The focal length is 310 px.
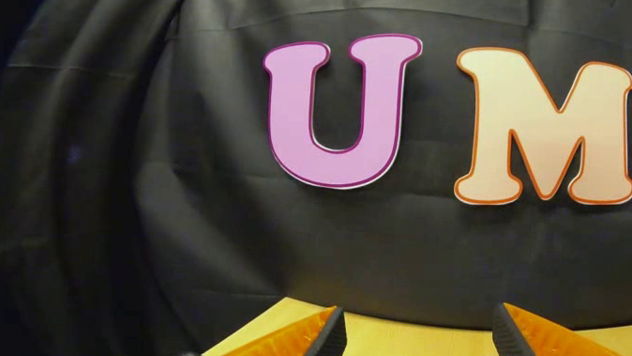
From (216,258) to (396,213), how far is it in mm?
469

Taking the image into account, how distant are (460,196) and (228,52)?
2.103ft

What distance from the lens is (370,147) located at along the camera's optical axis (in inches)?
19.80

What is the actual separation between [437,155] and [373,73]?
196 mm

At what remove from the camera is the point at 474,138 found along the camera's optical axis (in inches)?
16.62

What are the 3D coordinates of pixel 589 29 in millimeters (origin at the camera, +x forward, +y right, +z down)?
(316, 467, -338)

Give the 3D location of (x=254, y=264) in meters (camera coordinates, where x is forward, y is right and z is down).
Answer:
(0.680, -0.157, 0.223)

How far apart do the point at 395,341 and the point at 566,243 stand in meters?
0.380

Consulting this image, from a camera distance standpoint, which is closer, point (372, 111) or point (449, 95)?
point (449, 95)

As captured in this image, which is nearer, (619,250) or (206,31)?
(619,250)

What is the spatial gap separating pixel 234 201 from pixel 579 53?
0.783m

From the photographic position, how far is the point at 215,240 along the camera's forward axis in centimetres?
70.0

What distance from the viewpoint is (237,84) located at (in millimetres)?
644

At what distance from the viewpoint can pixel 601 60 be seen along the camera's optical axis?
0.306 metres

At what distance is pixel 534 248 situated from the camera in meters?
0.392

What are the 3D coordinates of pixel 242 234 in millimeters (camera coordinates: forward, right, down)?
(681, -179, 143)

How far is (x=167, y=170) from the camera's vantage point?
72.1cm

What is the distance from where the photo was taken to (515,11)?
0.388m

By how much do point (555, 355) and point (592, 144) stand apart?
1.509ft

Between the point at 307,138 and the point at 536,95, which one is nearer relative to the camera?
the point at 536,95

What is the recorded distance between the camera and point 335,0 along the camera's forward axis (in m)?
0.548
